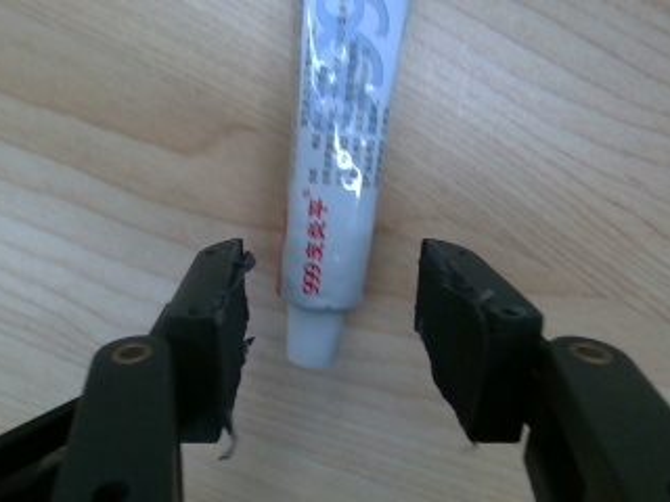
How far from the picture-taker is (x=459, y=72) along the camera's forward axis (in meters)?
0.11

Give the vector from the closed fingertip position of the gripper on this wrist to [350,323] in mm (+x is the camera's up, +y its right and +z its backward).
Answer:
(-14, 5, -18)

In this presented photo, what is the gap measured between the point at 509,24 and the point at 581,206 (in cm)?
5.1

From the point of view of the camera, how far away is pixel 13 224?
0.11m

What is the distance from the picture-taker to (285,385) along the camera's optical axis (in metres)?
0.14

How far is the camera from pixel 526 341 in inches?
2.82

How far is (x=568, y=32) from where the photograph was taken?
113 millimetres

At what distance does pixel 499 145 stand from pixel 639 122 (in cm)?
3.5

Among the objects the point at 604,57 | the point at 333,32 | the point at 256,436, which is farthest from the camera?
the point at 256,436

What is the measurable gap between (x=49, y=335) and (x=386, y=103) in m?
0.11

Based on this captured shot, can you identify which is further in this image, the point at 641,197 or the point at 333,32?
the point at 641,197

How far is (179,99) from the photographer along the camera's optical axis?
0.11 meters

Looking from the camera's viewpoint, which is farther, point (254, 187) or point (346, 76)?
point (254, 187)

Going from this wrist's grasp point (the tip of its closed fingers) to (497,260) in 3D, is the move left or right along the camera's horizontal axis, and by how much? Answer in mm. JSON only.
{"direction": "right", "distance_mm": 45}

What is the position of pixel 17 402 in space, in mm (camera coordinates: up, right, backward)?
(-46, -96, -130)

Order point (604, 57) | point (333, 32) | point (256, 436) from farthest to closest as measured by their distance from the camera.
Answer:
point (256, 436)
point (604, 57)
point (333, 32)

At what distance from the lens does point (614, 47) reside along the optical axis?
11.5 centimetres

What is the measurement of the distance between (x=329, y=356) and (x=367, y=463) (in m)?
0.05

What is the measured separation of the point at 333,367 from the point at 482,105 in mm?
82

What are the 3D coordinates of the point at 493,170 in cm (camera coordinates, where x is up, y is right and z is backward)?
(2.1, 4.0, -12.1)

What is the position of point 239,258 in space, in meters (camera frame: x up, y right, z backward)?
(-0.002, -0.021, -0.098)

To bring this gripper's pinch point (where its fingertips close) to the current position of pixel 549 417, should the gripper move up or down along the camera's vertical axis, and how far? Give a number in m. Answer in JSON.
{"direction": "down", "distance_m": 0.018}

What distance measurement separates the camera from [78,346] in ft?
0.41

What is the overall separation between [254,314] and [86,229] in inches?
2.00

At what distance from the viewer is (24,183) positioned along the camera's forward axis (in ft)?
0.36

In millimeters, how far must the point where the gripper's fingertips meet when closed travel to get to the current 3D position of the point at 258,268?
23

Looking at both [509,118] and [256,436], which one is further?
[256,436]
